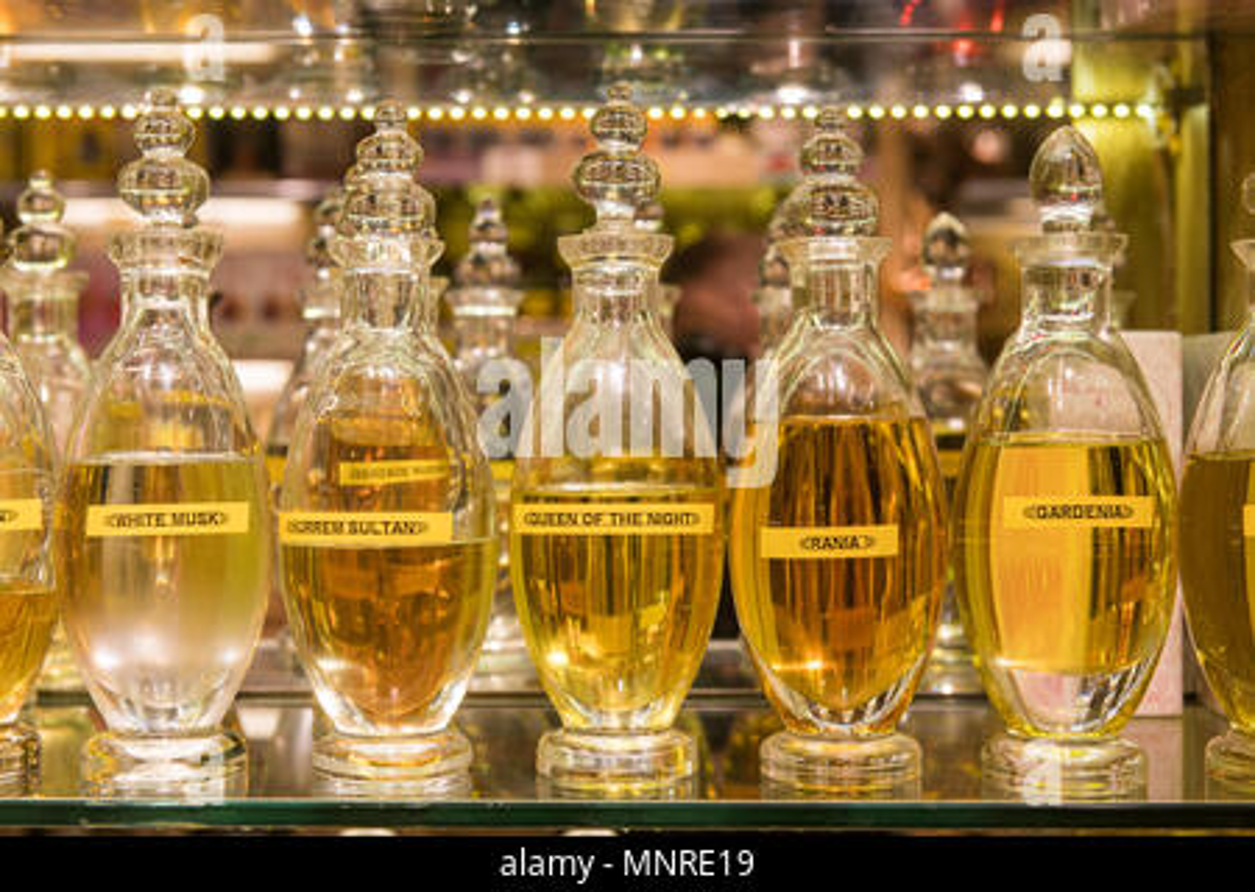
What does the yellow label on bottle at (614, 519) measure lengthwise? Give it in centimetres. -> 7.1 centimetres
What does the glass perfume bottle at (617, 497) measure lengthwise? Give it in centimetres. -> 25.3 centimetres
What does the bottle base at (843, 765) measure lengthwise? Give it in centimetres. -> 5.5 centimetres
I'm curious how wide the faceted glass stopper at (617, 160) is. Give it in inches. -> 1.1 inches
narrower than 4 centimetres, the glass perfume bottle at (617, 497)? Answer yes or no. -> No
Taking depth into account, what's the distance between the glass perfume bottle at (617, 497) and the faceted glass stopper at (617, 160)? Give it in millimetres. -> 127 millimetres
